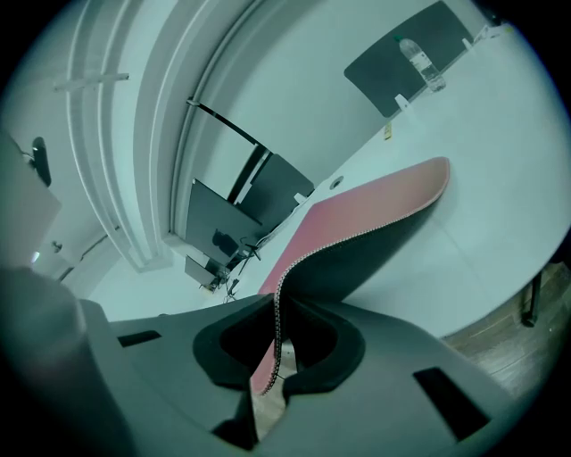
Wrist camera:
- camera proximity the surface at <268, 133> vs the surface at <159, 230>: surface at <268, 133>
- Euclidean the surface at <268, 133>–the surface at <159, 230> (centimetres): 180.0
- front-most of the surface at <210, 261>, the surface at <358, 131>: surface at <358, 131>
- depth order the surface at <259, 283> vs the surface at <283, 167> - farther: surface at <283, 167>
